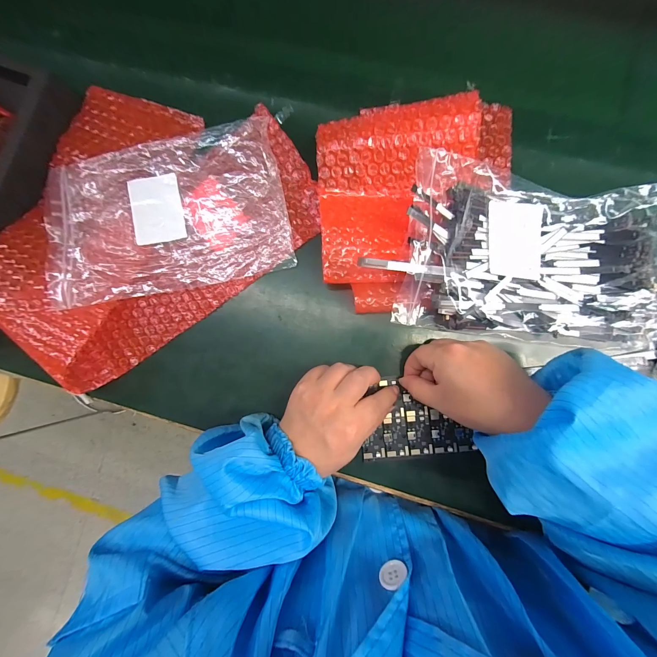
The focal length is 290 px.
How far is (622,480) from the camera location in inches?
5.98

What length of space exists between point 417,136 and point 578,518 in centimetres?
30.1

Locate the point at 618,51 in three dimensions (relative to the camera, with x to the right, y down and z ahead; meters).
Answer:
(0.291, -0.278, 0.287)

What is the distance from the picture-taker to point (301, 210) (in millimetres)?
292

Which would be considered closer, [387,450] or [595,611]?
[595,611]

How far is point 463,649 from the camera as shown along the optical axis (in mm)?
139

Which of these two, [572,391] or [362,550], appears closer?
[572,391]

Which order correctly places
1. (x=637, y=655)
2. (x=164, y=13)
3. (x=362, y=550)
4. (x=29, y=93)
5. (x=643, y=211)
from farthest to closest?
(x=164, y=13)
(x=29, y=93)
(x=643, y=211)
(x=362, y=550)
(x=637, y=655)

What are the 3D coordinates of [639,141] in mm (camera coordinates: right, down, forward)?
(294, -177, 271)

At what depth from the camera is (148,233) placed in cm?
29.5

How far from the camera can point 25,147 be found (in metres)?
0.29

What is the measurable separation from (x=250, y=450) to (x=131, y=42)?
446 mm

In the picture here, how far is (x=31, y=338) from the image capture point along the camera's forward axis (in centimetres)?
26.6

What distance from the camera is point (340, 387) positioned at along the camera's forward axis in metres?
0.24

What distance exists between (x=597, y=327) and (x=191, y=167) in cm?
41.7

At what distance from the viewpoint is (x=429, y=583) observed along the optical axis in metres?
0.19

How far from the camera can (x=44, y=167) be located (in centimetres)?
30.5

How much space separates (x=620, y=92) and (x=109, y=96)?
1.721 ft

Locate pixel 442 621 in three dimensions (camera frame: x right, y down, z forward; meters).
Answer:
(0.064, 0.165, 0.161)

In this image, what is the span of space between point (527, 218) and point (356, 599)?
0.33 meters

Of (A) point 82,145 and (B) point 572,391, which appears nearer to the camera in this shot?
(B) point 572,391

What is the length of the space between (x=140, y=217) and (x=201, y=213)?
0.212 feet

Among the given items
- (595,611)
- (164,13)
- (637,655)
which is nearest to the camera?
(637,655)
